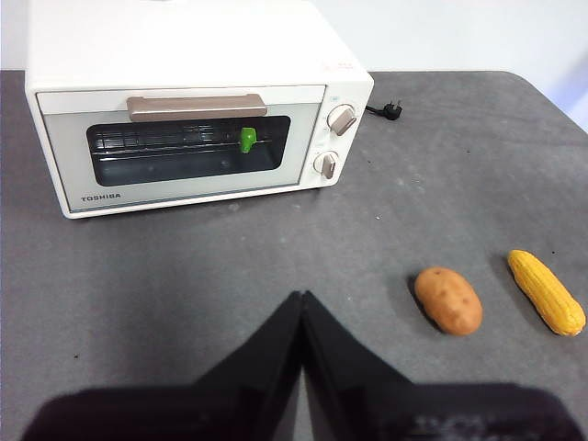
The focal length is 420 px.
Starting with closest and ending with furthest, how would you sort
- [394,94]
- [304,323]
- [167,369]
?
[304,323], [167,369], [394,94]

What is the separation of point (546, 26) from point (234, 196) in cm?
94.1

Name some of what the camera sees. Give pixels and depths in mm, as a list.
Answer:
- yellow corn cob (546, 290): 560 mm
- orange-brown potato (447, 300): 498 mm
- cream-white oven (198, 100): 418 mm
- eggplant (247, 140): 504 mm

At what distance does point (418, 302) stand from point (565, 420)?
0.518 meters

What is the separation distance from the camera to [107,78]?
0.387 meters

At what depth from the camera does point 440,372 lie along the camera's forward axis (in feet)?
1.611

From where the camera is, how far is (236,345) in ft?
1.512

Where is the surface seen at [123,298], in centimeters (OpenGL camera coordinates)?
(-19.9, -8.6, -47.0)

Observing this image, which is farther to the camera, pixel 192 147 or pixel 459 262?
pixel 459 262

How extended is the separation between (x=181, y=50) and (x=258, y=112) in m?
0.107

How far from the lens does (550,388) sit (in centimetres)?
50.8

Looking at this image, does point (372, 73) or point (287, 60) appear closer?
point (287, 60)

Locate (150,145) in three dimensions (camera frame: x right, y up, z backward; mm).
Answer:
(-165, 83, -459)

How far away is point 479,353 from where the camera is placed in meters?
0.519

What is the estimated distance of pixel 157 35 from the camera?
0.457 m

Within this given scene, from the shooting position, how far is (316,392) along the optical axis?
9.8cm

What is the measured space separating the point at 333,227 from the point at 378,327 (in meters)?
0.161

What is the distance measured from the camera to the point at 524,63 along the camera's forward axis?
110.4cm
